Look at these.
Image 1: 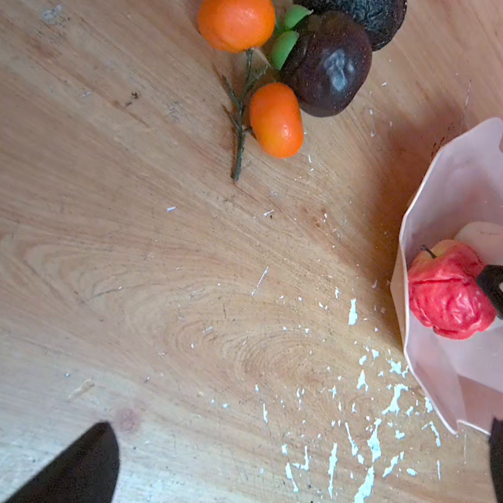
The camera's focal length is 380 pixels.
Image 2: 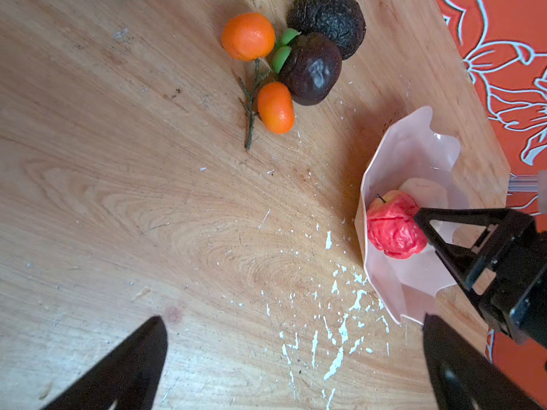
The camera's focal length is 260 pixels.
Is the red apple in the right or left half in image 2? right
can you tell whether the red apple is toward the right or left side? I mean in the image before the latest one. right
